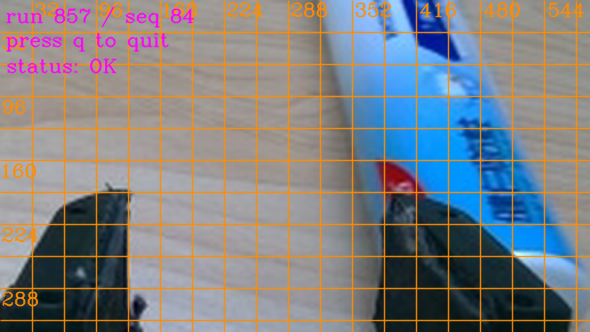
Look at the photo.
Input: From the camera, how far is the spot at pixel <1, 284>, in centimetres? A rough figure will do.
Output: 16
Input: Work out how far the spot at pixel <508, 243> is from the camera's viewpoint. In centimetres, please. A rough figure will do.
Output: 13
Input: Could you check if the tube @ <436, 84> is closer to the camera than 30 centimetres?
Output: Yes.
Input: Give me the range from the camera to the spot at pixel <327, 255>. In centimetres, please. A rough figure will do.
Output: 17
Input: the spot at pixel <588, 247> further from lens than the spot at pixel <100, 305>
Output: Yes.
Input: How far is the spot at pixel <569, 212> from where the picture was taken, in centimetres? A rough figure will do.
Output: 19
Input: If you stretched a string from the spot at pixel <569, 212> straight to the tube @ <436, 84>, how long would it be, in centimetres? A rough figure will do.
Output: 5
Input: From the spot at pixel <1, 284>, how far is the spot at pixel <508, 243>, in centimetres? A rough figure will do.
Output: 12
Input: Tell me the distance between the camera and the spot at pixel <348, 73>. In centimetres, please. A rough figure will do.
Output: 19
